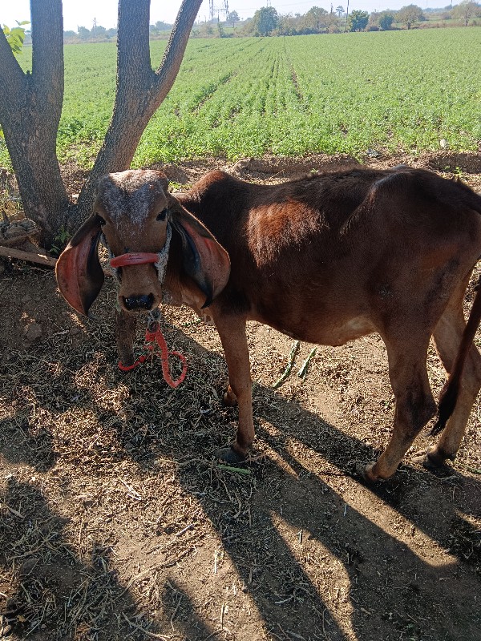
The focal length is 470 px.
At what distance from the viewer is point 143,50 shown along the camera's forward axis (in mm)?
6004

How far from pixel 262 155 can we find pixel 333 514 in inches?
435

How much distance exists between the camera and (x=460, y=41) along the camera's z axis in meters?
63.8

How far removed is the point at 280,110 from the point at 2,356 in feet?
63.7

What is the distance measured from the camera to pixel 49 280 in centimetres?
620

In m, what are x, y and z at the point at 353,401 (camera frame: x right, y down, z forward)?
(1.19, 0.86, 4.99)

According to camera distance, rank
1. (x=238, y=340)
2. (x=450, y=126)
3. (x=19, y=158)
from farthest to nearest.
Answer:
(x=450, y=126), (x=19, y=158), (x=238, y=340)

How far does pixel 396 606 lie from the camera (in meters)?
3.24

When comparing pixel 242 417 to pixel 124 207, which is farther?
pixel 242 417

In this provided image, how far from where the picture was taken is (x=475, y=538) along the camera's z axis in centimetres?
363

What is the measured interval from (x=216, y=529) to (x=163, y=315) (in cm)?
310

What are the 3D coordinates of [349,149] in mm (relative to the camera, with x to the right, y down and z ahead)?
(3001, -4729, 13094)

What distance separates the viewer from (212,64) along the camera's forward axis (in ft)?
159

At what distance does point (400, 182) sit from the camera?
327 cm

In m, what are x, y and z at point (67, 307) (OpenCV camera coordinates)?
(-2.18, -0.17, 5.97)

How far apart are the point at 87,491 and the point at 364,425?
267cm

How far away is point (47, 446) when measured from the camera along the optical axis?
4512 mm

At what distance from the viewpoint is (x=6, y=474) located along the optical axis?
4.25 m

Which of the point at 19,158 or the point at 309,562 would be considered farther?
the point at 19,158

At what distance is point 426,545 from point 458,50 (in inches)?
2455

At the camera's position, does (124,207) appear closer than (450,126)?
Yes

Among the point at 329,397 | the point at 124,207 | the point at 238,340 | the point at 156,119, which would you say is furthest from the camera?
the point at 156,119

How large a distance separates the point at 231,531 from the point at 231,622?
69 cm
